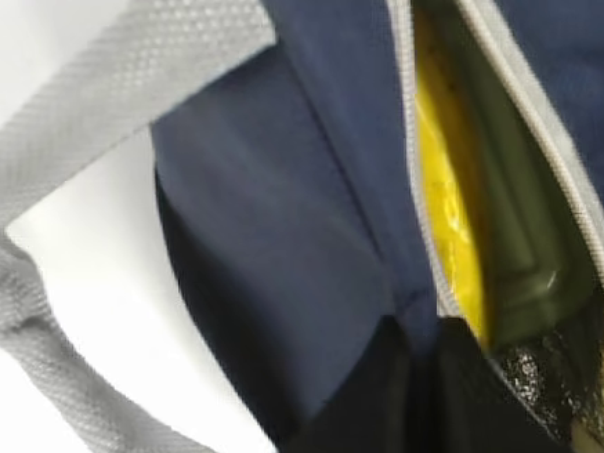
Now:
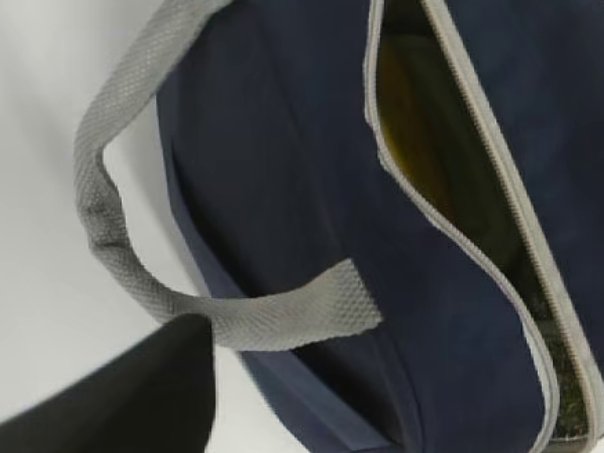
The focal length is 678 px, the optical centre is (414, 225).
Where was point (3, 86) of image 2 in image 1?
out of view
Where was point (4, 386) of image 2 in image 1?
out of view
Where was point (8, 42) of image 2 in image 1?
out of view
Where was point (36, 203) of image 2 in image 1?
out of view
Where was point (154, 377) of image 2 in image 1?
on the gripper
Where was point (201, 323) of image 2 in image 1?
on the gripper
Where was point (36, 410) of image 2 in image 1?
on the gripper
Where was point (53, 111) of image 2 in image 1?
out of view
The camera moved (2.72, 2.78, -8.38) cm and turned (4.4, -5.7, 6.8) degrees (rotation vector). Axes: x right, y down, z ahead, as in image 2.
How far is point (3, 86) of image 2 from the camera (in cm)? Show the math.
Match in image 1: out of view, so can't triangulate
Depth: about 36.8 cm
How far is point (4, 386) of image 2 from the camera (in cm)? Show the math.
Match in image 1: out of view, so can't triangulate
Depth: about 34.6 cm
